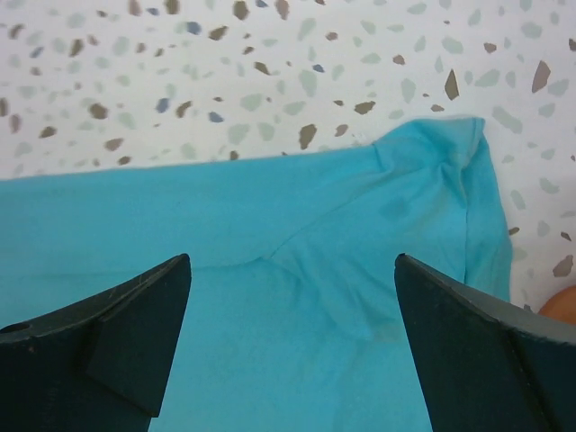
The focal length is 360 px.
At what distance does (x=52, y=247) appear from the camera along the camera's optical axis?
1.216 feet

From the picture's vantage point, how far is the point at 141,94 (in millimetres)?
353

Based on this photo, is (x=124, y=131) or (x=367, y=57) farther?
(x=124, y=131)

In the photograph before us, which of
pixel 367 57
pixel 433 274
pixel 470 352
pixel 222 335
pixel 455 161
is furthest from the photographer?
pixel 222 335

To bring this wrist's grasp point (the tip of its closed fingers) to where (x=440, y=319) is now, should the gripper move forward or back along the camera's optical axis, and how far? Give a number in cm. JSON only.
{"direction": "back", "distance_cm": 4.6}

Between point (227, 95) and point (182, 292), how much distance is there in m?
0.254

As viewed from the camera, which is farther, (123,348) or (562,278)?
(562,278)

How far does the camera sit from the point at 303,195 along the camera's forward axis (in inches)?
13.12

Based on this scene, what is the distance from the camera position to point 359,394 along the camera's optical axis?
0.332m

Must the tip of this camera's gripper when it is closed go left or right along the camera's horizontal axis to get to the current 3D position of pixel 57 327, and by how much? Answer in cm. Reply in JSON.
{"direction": "left", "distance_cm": 4.9}

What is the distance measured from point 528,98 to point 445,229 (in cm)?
13.5

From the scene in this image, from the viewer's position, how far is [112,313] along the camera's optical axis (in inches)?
3.38

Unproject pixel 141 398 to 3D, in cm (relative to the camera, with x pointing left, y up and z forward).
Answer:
(4.5, -5.1, 10.2)

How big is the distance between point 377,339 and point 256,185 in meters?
0.183

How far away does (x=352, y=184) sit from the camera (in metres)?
0.326

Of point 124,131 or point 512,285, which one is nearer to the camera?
point 512,285

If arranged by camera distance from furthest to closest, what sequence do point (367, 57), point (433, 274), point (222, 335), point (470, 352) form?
point (222, 335) > point (367, 57) > point (433, 274) > point (470, 352)

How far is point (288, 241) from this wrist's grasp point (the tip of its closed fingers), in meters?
0.187

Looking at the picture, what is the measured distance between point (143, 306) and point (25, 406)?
0.138 feet

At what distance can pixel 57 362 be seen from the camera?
0.216ft

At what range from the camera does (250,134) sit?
340 millimetres

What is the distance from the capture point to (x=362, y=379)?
1.086 feet

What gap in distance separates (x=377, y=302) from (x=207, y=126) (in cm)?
23.3

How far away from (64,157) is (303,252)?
269 mm

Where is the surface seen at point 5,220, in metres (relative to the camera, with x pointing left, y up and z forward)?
(0.312, 0.002, 0.377)

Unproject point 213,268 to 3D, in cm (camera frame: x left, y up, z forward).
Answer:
(8.0, -4.6, 34.7)

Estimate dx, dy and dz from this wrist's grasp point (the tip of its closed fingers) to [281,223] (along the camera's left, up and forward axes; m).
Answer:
(0.012, 0.016, 0.188)
